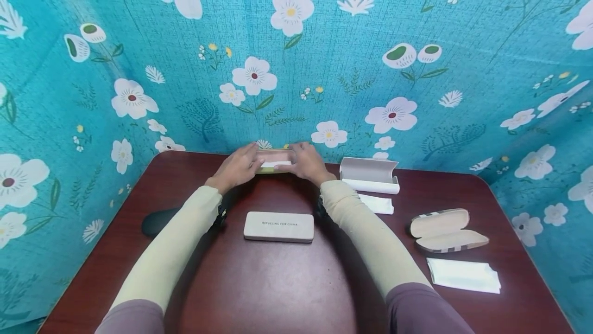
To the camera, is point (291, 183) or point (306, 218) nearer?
point (306, 218)

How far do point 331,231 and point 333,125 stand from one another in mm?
294

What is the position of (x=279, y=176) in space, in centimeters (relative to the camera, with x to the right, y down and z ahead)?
(-3.5, 2.9, 62.5)

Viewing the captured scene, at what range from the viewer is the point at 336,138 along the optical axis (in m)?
0.591

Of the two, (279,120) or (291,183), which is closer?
(279,120)

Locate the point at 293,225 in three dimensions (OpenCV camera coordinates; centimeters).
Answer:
(0.3, 15.0, 50.6)

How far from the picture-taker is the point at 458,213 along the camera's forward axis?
532 mm

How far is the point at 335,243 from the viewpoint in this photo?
52.2 centimetres

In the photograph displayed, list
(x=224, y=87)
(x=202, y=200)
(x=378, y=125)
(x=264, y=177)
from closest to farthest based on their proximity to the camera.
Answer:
(x=202, y=200) < (x=224, y=87) < (x=378, y=125) < (x=264, y=177)

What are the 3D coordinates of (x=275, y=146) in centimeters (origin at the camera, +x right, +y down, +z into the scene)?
(-4.9, -6.6, 64.1)

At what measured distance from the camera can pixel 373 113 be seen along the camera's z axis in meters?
0.517

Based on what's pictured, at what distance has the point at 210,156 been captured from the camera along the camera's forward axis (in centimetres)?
72.6

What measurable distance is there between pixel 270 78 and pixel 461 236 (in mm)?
588

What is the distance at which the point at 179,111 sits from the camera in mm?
553

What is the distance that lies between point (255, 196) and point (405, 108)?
1.419 ft

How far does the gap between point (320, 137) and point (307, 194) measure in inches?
6.96

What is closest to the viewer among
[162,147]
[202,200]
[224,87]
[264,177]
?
[202,200]

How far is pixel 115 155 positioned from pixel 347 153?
577mm

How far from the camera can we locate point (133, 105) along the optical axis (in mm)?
549

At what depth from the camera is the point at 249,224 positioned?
0.504 meters

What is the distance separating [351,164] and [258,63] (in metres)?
0.388

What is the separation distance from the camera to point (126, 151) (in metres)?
0.545

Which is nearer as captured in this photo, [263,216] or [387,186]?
[263,216]
